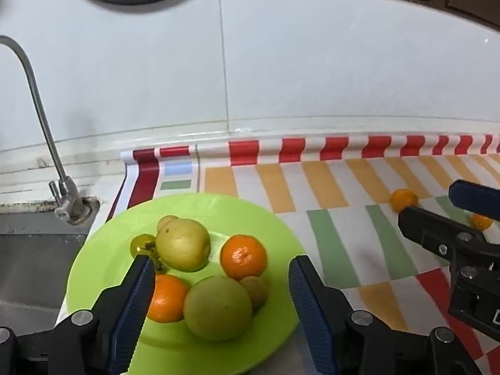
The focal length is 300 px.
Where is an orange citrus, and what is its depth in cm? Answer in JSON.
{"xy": [242, 255], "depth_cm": 24.4}
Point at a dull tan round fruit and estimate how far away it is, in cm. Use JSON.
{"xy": [183, 244], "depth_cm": 24.9}
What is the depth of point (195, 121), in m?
0.41
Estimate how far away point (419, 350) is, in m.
0.06
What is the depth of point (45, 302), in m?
0.27
